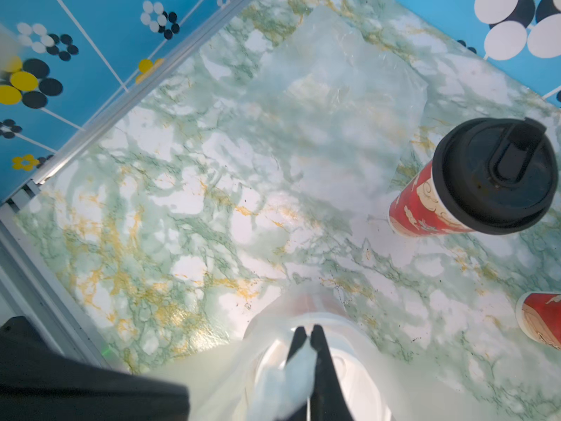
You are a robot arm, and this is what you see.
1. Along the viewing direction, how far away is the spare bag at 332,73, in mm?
393
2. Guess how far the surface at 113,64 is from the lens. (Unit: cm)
40.0
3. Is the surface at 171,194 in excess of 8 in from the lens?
yes
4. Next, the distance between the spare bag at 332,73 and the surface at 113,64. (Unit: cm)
35.9
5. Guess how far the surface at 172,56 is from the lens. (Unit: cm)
43.1
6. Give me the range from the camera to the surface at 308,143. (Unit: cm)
36.9
